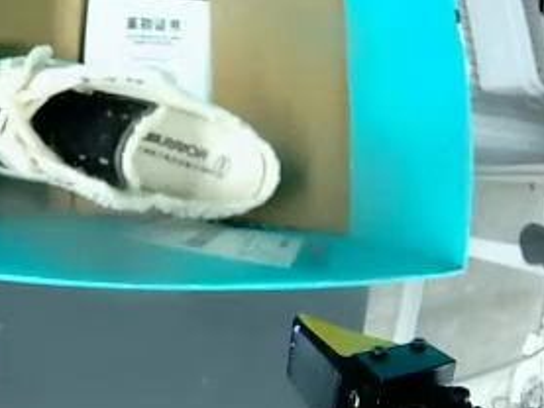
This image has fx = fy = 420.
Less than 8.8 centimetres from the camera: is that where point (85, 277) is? no
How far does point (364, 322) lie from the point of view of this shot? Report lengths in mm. 412 millimetres
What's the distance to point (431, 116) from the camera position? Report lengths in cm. 27.8 centimetres
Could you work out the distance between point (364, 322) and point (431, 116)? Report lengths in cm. 22.3 centimetres
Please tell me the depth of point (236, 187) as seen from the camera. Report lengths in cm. 31.3 centimetres
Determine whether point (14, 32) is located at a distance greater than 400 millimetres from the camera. no
